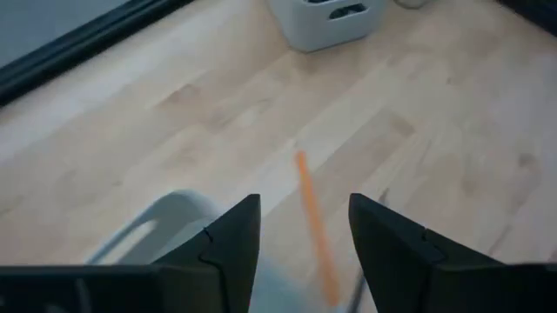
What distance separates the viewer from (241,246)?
2.91 inches

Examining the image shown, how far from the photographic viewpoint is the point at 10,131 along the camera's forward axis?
312 mm

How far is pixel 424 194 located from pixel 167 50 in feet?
1.18

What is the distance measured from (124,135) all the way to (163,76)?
8.8 cm

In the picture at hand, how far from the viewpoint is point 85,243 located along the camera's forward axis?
0.893 feet

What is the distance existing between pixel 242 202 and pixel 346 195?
0.23m

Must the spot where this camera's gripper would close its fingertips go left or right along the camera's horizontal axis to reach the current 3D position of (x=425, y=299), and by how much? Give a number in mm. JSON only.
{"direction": "right", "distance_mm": 21}

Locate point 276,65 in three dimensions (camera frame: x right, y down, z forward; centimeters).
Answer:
(-0.6, -12.2, 36.7)

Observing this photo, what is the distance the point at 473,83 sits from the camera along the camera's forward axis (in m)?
0.37

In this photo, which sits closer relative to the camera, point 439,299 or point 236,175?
point 439,299

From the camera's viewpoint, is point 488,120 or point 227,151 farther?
point 488,120

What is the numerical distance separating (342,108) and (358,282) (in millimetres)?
198

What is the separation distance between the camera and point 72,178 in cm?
29.6

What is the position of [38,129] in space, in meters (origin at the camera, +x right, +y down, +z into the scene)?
(-0.273, -0.033, 0.315)

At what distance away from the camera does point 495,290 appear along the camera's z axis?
0.141 feet

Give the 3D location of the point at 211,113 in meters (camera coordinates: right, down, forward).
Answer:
(-0.082, -0.054, 0.335)

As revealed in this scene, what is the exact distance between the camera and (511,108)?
0.36 metres

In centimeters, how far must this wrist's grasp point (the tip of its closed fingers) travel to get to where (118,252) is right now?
18.1

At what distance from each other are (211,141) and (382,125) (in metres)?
0.20

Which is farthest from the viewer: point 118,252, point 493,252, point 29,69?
point 29,69

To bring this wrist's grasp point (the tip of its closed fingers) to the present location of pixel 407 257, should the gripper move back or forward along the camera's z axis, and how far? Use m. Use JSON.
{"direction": "back", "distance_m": 0.043}

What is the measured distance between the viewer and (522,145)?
0.34 meters

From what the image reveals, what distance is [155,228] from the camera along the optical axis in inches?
9.16

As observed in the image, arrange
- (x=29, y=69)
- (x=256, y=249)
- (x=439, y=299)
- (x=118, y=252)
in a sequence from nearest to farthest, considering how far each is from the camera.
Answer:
(x=439, y=299)
(x=256, y=249)
(x=118, y=252)
(x=29, y=69)

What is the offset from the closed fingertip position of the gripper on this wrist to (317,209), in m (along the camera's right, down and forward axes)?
(0.028, 0.034, 0.188)

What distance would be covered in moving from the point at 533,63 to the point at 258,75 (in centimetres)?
38.5

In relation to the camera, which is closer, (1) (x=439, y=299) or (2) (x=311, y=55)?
(1) (x=439, y=299)
